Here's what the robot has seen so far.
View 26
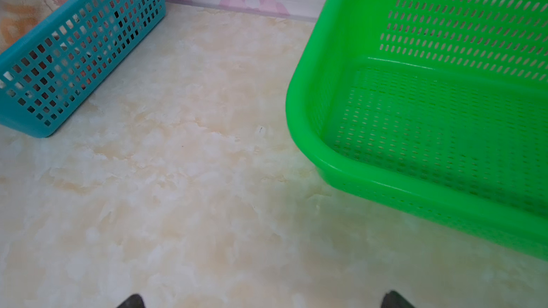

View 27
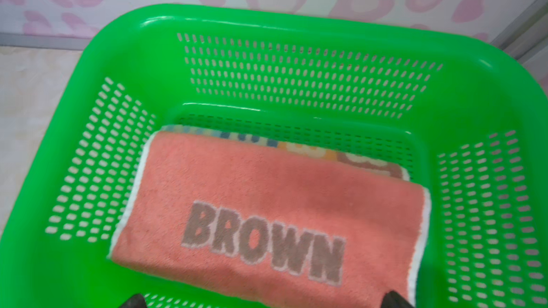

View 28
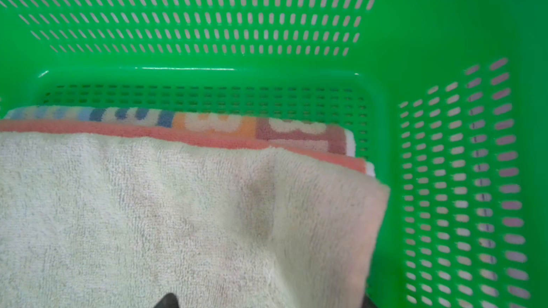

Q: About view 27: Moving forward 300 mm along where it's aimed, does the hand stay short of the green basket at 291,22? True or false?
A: False
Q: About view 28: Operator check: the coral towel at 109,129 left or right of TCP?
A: Pretty sure it's left.
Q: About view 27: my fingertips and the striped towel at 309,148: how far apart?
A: Around 177 mm, I'd say.
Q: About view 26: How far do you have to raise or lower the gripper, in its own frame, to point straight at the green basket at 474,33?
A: 97 mm up in the wrist view.
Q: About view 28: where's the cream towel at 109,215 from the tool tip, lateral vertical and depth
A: Move 87 mm left, 3 mm up and 51 mm forward.
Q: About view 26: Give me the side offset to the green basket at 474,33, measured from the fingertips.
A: Just about 249 mm right.
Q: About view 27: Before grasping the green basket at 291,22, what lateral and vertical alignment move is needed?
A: The offset is 29 mm right and 103 mm up.
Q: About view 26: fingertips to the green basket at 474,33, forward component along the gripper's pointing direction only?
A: I'd say 246 mm.
